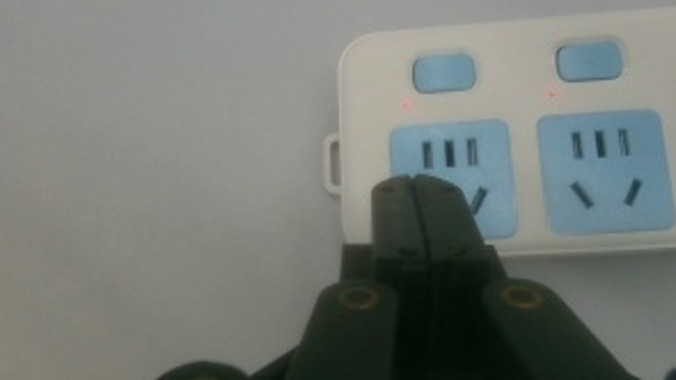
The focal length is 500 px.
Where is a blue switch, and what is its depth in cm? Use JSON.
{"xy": [445, 69], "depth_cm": 14.9}
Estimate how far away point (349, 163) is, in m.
0.147
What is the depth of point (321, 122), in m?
0.181
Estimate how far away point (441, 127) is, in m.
0.146
